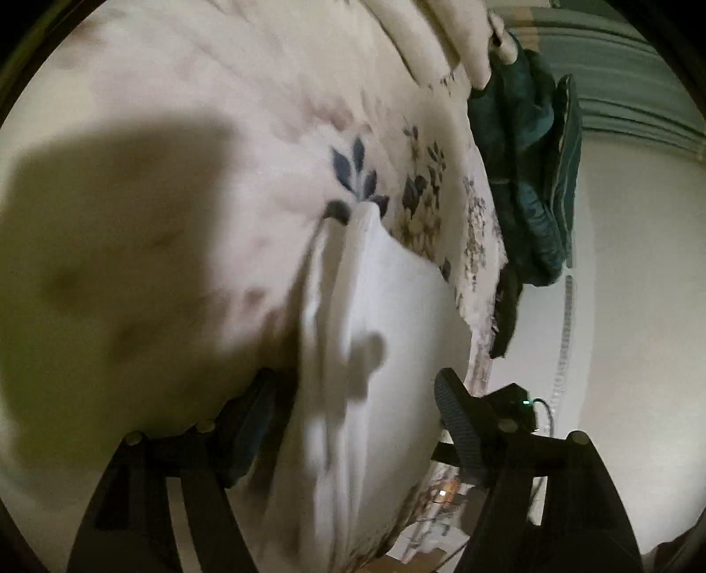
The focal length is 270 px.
How much distance separates the camera from point (x=561, y=336) (mm)? No need to be exact. Return JSON.

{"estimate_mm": 836}

Tell me the distance from the viewpoint to point (x=245, y=274). (Unit: mm) No need to be exact. Return JSON.

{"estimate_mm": 95}

What's the 3D distance point (x=237, y=175) to point (x=540, y=379) (mm)? No need to be exact. Return JSON.

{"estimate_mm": 1149}

With point (x=310, y=204) as zero, what's the depth of point (x=540, y=379) (mm)? No need to be exact. Return JSON.

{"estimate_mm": 723}

dist point (x=274, y=476) to point (x=561, y=336) (mm)? No need to be exact. Return JSON.

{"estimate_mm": 1137}

depth of point (x=274, y=476)
(Unit: mm) No need to be exact. Return JSON.

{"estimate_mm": 110}

